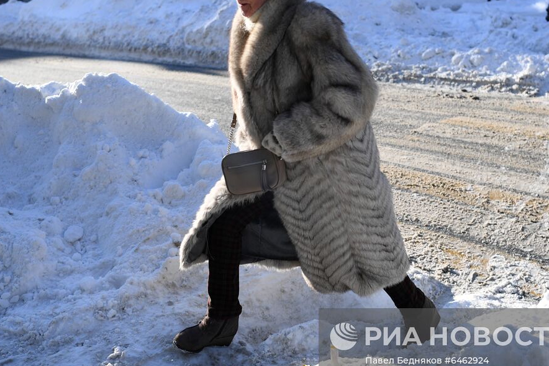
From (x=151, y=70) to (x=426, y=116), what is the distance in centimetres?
558

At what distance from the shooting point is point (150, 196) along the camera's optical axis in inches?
168

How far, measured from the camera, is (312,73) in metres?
2.69

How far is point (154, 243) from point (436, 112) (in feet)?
16.3

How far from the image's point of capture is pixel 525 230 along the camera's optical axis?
4526 mm

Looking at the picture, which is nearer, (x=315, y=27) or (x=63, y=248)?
(x=315, y=27)

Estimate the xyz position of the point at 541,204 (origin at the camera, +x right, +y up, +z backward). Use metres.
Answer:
(1.97, -0.16, -4.97)

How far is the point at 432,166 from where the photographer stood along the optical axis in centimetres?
599

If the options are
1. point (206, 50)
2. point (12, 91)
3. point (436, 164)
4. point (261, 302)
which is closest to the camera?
point (261, 302)

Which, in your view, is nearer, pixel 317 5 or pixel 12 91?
pixel 317 5

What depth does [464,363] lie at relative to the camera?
286cm

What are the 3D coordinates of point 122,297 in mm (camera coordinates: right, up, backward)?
(-764, -573, -3535)

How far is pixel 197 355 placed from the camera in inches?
123

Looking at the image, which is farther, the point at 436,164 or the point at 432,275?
the point at 436,164

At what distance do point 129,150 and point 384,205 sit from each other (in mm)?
2337

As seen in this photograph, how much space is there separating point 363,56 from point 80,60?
18.0 ft

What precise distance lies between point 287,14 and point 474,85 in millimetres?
7248

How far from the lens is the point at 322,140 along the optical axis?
262 centimetres

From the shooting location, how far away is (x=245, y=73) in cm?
282

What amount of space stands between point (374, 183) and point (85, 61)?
1128cm

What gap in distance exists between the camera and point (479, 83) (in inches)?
372

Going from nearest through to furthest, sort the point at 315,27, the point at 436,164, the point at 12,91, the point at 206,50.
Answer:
the point at 315,27
the point at 12,91
the point at 436,164
the point at 206,50

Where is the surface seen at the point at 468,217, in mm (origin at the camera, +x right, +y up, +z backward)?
(1381, -244, -4813)
